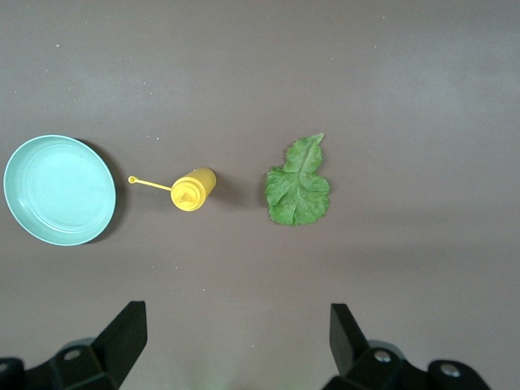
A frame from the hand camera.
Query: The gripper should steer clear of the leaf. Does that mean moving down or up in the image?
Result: down
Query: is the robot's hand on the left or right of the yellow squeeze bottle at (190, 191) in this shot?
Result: right
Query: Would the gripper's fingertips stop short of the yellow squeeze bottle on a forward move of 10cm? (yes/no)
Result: yes
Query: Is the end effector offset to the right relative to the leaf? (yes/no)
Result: no
